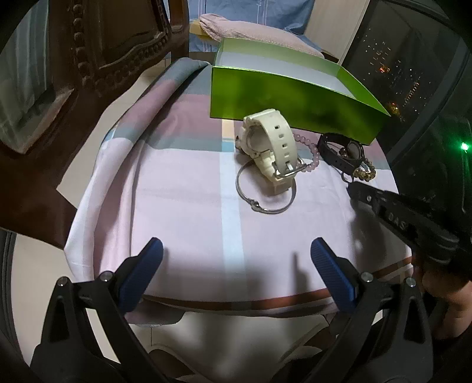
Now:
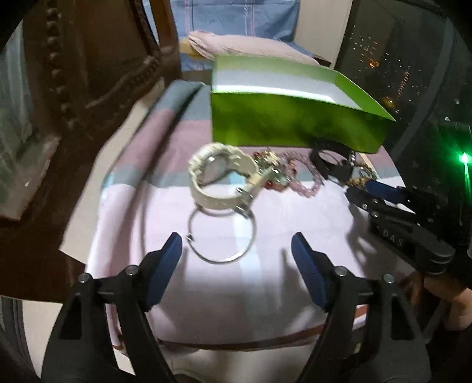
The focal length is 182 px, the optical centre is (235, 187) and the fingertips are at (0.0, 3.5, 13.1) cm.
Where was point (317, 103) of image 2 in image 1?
[314, 88]
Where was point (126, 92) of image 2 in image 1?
[135, 61]
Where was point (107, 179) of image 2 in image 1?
[109, 134]
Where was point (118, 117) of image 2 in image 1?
[126, 82]
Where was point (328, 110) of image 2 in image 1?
[325, 96]
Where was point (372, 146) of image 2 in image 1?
[365, 137]
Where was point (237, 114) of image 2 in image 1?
[237, 89]
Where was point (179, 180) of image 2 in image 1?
[175, 143]
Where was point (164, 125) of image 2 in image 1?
[167, 93]
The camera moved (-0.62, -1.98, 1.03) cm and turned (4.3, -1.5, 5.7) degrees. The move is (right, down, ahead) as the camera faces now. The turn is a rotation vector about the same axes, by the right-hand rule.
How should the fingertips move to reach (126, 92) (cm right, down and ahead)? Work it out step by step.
Same point in image 1: (135, 61)
Lens distortion: too large to triangulate
Depth ≈ 13.9 cm
Right of the camera ≈ -11.0 cm
Down from the camera ≈ -9.5 cm
From the fingertips = (right, down, depth) − fingertips = (-11.0, -9.5, 13.9) − (0.0, 3.5, 13.1) = (-11.0, -13.0, 0.8) cm
Between the fingers? no
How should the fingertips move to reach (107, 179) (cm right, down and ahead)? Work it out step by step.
Same point in image 1: (109, 134)
Lens distortion: too large to triangulate
Depth ≈ 12.4 cm
Right of the camera ≈ -10.7 cm
Down from the camera ≈ -0.6 cm
From the fingertips = (right, down, depth) − fingertips = (-10.7, -0.6, 12.4) − (0.0, 3.5, 13.1) = (-10.7, -4.1, -0.7) cm
Between the fingers? no
